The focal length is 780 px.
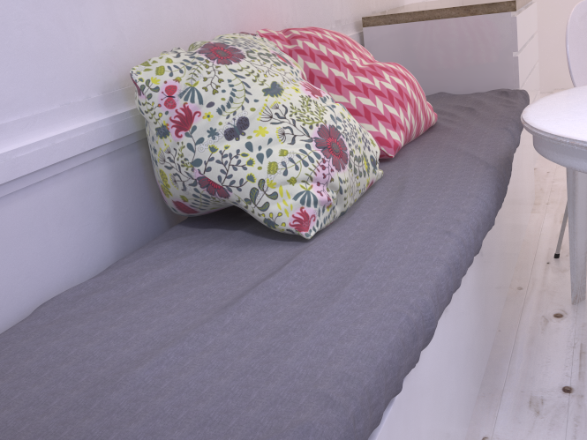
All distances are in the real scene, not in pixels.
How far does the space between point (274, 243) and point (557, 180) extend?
238 centimetres

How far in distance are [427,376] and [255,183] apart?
0.53 meters

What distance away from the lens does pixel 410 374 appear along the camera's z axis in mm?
1289

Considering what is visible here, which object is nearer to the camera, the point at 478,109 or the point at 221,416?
the point at 221,416

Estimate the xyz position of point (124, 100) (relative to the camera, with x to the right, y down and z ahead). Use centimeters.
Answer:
(-40, -28, 181)

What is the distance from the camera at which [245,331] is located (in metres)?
1.25

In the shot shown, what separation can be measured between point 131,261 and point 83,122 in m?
0.32

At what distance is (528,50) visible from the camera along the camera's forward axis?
373cm

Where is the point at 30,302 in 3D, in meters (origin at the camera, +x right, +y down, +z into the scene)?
(-0.52, 0.16, 1.53)

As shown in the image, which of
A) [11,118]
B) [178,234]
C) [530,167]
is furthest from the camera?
[530,167]

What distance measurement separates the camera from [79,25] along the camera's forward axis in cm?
166

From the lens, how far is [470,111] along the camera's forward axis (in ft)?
9.56

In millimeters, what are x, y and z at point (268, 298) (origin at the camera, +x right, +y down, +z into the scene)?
(-43, 136, 1366)

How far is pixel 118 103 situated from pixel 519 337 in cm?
126

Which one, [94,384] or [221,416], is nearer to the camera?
[221,416]

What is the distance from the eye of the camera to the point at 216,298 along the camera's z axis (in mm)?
1408

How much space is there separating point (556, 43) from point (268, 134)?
496 cm

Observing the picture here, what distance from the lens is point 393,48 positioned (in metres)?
3.49

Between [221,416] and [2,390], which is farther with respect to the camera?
[2,390]

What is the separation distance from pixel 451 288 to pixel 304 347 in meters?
0.41

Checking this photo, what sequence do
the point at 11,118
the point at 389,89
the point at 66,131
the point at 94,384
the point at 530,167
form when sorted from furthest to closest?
the point at 530,167 → the point at 389,89 → the point at 66,131 → the point at 11,118 → the point at 94,384

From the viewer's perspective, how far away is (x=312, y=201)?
166 centimetres

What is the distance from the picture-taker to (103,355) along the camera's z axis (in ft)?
4.02
